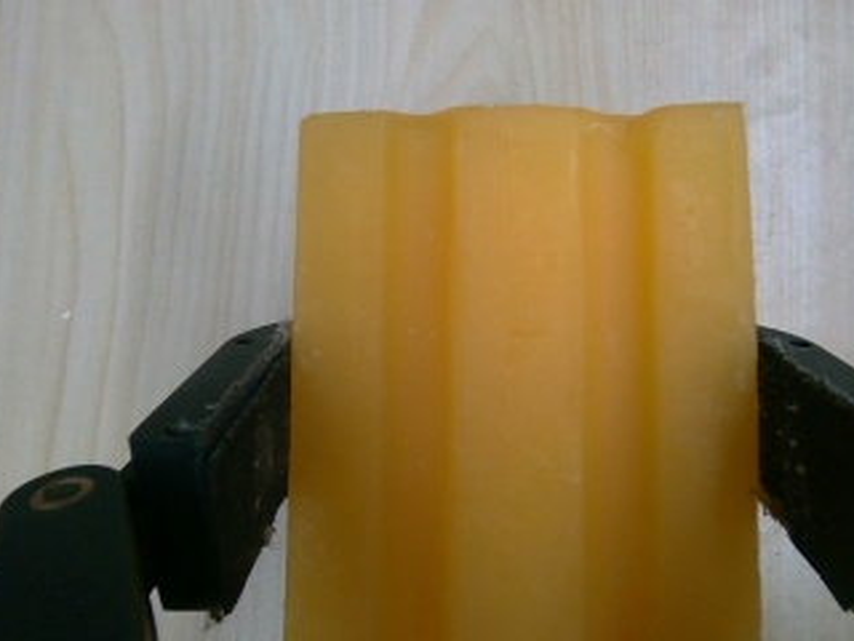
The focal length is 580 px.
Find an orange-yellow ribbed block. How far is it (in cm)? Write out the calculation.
Location: (521, 482)
Edges: (294, 372), (753, 372)
Size in the image = 753 − 294 = 459 px
Real size ≈ 6.2 cm
Distance from the camera = focal length × real size / size in the image = 580 × 6.2 / 459 = 7.8 cm
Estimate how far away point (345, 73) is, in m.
0.185
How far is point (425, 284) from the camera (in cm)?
7.8
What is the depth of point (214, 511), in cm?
6.6
